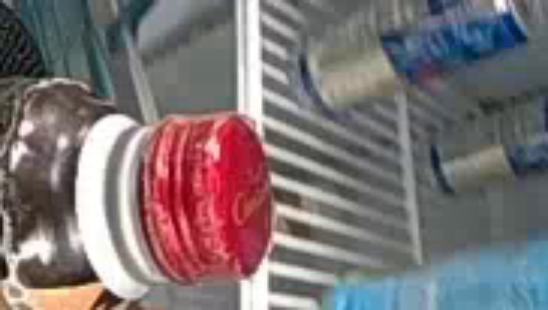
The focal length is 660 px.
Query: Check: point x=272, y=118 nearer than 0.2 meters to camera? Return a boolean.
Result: false
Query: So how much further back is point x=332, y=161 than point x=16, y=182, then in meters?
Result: 0.299 meters
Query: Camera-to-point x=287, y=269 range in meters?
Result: 0.353 meters
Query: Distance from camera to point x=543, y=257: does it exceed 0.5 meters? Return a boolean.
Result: false
